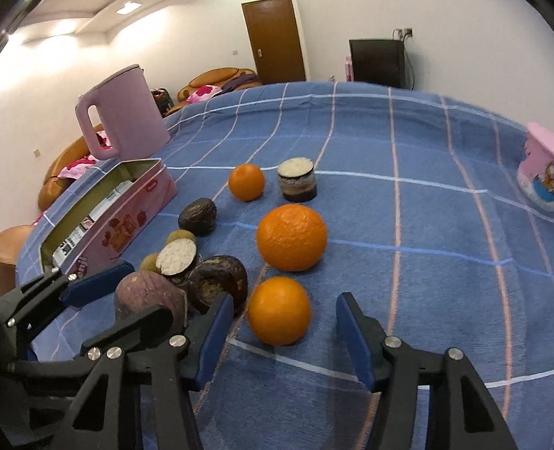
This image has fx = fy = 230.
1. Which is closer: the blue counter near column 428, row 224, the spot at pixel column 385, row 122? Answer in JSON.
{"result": "blue counter near column 428, row 224"}
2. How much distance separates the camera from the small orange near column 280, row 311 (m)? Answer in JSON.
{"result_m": 0.104}
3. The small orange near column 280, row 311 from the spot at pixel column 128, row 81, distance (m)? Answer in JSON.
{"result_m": 0.504}
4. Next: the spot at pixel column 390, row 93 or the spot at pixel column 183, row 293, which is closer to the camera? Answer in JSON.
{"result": "spot at pixel column 183, row 293"}
